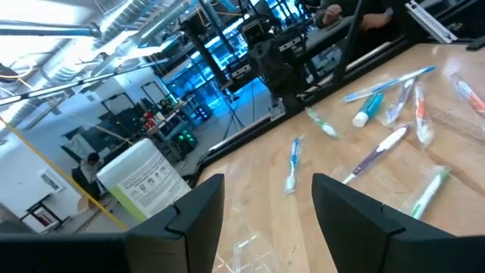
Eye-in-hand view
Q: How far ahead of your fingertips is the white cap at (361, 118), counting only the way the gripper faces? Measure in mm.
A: Only counting the approach direction, the white cap at (361, 118) is forward of the fingertip plane by 354 mm.
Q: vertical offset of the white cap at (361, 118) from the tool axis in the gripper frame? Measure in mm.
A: In the gripper's frame, the vertical correction needed to align with the white cap at (361, 118) is 67 mm down.
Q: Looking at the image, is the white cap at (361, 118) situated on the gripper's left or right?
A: Relative to my fingers, the white cap at (361, 118) is on my right.
